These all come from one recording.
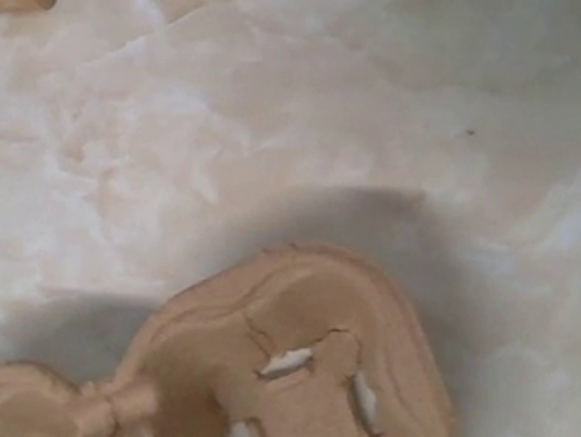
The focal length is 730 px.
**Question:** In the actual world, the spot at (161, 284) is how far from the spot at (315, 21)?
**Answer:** Measured point to point, the spot at (161, 284) and the spot at (315, 21) are 12.9cm apart.

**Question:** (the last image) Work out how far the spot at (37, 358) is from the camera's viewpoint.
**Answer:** In camera coordinates, the spot at (37, 358) has a depth of 31.3cm.

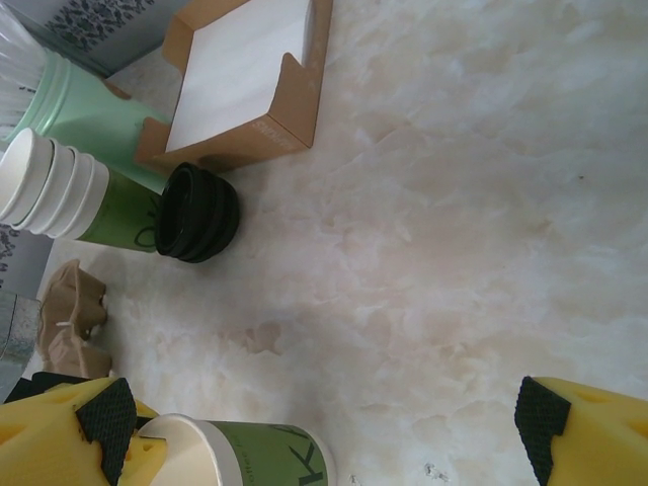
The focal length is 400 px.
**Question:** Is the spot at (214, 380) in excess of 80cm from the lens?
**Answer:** No

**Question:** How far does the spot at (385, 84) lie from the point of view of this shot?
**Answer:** The spot at (385, 84) is at a depth of 33.2cm.

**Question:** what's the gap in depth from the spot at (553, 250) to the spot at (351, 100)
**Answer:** The depth of the spot at (351, 100) minus the depth of the spot at (553, 250) comes out to 12.6cm.

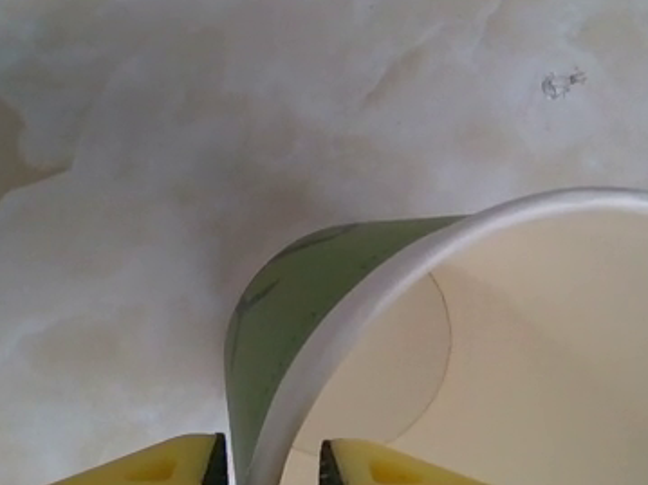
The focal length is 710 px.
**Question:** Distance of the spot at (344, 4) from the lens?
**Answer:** Measured from the camera, the spot at (344, 4) is 18.8cm away.

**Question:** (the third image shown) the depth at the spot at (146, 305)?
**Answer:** The distance between the lens and the spot at (146, 305) is 18.3cm.

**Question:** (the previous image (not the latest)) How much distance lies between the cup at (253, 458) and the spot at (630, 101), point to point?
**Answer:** The straight-line distance between the cup at (253, 458) and the spot at (630, 101) is 28.3cm.

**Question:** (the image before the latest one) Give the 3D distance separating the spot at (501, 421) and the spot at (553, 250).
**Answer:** A straight line from the spot at (501, 421) to the spot at (553, 250) would be 9.9cm long.

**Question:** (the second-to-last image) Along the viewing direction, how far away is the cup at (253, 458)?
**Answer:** Seen from the camera, the cup at (253, 458) lies at a depth of 20.2cm.

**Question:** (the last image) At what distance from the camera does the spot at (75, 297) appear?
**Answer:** The camera sees the spot at (75, 297) at a depth of 17.8cm.

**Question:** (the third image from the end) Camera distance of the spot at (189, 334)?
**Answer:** The z-distance from the camera to the spot at (189, 334) is 25.3cm.

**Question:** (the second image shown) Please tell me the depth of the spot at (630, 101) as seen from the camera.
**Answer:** The spot at (630, 101) has a depth from the camera of 22.2cm.

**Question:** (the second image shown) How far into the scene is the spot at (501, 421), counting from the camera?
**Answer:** The depth at the spot at (501, 421) is 21.4cm.

